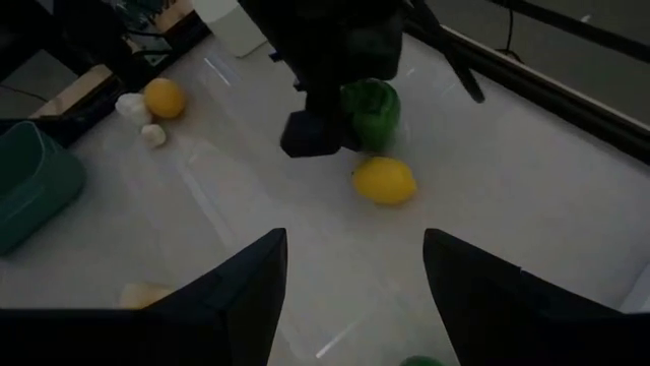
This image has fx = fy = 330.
### How much farther away does the surface at (62, 282) sit than the surface at (355, 141)?
10.5 cm more distance.

### Work out whether the surface at (383, 48) or the surface at (339, 271) is the more distant one.
Looks like the surface at (339, 271).

### Which lies at a shorter distance from the camera: the surface at (247, 259) or the surface at (73, 230)?
It looks like the surface at (247, 259) is nearer.

